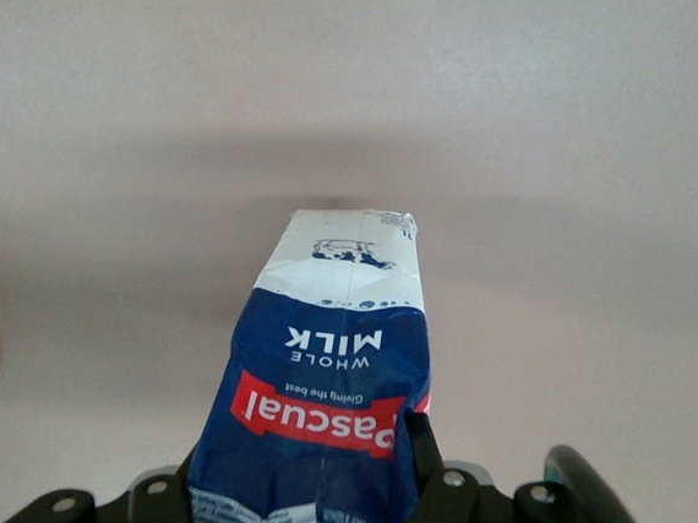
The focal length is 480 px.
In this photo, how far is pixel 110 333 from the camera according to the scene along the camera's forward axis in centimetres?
49.4

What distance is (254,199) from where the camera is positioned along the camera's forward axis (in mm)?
432

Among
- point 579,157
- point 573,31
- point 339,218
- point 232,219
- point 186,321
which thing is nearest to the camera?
point 339,218

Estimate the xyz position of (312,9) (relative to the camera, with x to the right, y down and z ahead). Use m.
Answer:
(-0.029, -0.201, 0.376)

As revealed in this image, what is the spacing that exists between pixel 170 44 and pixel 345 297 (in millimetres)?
324

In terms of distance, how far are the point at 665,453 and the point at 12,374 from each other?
0.698 metres

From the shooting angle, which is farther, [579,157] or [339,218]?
[579,157]

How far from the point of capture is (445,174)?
15.99 inches

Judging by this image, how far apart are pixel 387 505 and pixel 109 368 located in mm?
479

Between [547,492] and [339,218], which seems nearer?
[547,492]

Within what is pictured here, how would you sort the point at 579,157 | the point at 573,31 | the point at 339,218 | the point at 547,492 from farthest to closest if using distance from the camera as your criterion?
the point at 579,157 → the point at 573,31 → the point at 339,218 → the point at 547,492

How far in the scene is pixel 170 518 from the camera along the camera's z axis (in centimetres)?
9.6

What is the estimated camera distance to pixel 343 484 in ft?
0.385

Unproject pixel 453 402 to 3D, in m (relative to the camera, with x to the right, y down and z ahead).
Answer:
(0.106, 0.142, 0.477)

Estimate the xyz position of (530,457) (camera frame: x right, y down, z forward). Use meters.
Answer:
(0.189, 0.204, 0.489)

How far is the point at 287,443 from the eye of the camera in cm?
12.5

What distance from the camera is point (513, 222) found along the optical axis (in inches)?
16.26

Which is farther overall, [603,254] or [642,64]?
[603,254]

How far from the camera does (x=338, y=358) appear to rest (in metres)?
0.152

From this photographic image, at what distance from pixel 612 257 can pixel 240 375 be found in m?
0.380

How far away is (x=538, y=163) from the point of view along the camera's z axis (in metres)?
0.395

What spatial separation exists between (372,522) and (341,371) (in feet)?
0.149

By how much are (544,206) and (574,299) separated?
0.093m
